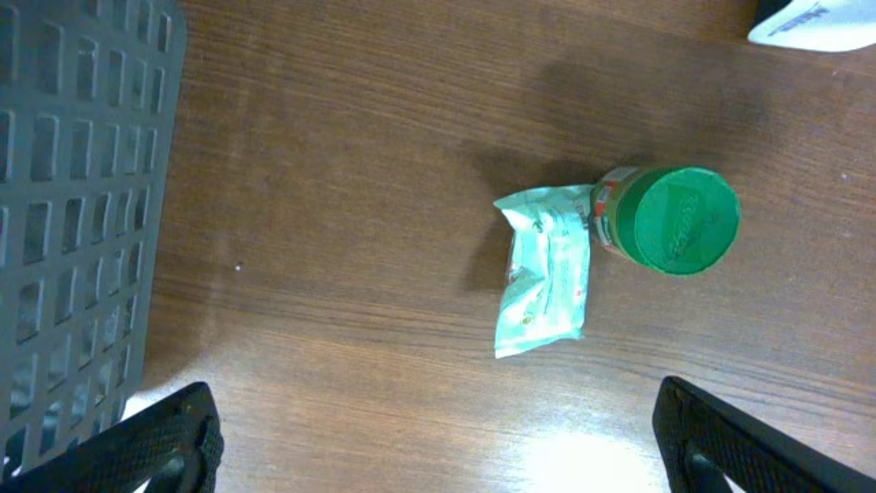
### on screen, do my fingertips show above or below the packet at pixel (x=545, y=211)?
The fingertips appear below the packet at pixel (x=545, y=211) in the camera image.

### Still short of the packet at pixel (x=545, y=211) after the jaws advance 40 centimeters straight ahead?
no

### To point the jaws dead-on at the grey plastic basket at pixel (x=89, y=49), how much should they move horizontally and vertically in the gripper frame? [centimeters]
It's 16.9 centimeters left and 6.4 centimeters up in the gripper's frame.

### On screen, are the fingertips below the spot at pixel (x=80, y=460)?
No.

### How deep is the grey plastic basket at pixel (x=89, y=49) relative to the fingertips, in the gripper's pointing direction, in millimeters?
Roughly 162 millimeters ahead of the tips.

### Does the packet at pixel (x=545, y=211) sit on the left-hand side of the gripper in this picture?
no

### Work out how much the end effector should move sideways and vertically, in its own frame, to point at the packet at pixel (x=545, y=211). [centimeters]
The in-plane displacement from the gripper axis to the packet at pixel (x=545, y=211) amounts to 7.1 centimeters right and 3.7 centimeters down.

